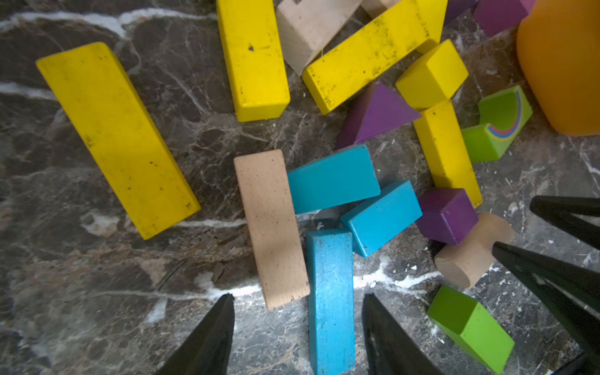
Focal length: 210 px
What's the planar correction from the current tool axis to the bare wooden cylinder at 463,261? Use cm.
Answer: 12.8 cm to the right and 3.3 cm down.
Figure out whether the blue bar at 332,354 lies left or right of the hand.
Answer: Right.
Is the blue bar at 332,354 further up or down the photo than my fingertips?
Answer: Down.
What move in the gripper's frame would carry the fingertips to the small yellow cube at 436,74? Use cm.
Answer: 9.7 cm to the right, 8.7 cm up and 10.2 cm forward.
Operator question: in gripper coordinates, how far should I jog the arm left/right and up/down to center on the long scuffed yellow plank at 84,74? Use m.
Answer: 0.101 m to the left and 0.088 m up.
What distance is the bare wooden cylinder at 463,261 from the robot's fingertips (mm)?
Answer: 144 mm.
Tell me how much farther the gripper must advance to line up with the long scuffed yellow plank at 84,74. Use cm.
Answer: 4.9 cm.
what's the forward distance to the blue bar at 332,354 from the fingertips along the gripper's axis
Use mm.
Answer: 15 mm.
